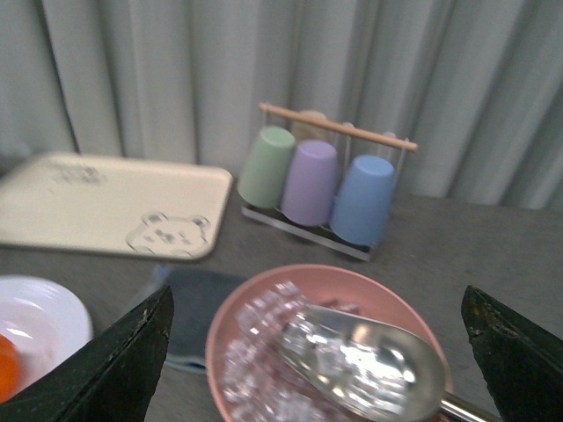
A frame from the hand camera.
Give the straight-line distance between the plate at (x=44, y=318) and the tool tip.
roughly 406mm
